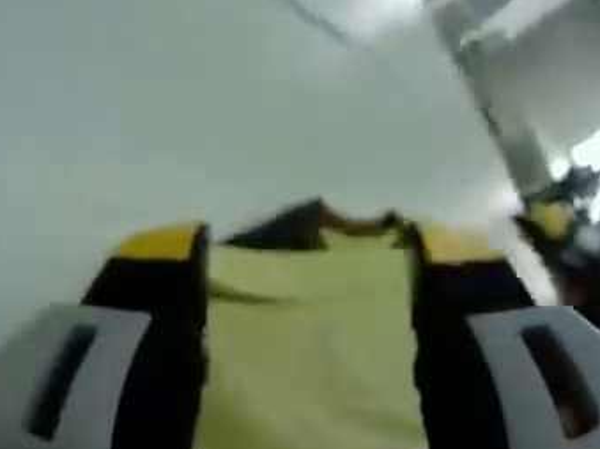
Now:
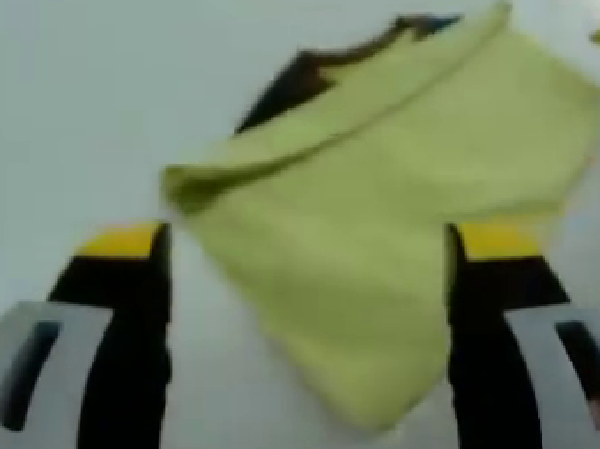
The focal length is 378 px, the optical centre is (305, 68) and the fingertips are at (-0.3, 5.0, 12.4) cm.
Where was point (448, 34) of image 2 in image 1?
[413, 255]
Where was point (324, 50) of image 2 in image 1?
[332, 209]
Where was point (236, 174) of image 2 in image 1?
[220, 289]
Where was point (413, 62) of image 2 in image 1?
[380, 263]
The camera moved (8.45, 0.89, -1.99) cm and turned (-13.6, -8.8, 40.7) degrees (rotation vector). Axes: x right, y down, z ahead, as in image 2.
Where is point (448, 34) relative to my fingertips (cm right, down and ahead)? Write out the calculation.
Match in image 1: (413, 255)
Lens distortion: too large to triangulate
Depth by eye ≈ 33.9 cm
Right of the camera ≈ 13.6 cm
Down from the camera ≈ -3.2 cm
Offset = (right, down, depth) - fingertips = (13.6, -3.2, 33.9) - (-0.3, 5.0, 12.4) = (13.9, -8.2, 21.5) cm
If I closed now, would that point be between the fingertips? no
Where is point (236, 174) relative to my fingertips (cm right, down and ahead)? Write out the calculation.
Match in image 1: (220, 289)
Lens distortion: large, but it has little effect on this depth
Corrected for the turn = (220, 289) rotated by (13.6, 8.8, -40.7) degrees = (399, 171)
Disparity in x = 399 - 236 = 163 px
Pixels from centre = 399 - 305 = 94 px
Depth = (focal length · move right - pixels from centre · move ahead) / disparity = (378 · 8.45 - 94 · (-1.99)) / 163 = (3194.1 - (-187.06)) / 163 = 3381.16 / 163 = 20.7 cm
Right of the camera ≈ -3.9 cm
Down from the camera ≈ 6.0 cm
Offset = (right, down, depth) - fingertips = (-3.9, 6.0, 20.7) - (-0.3, 5.0, 12.4) = (-3.6, 1.0, 8.3) cm
If I closed now, would that point be between the fingertips? no
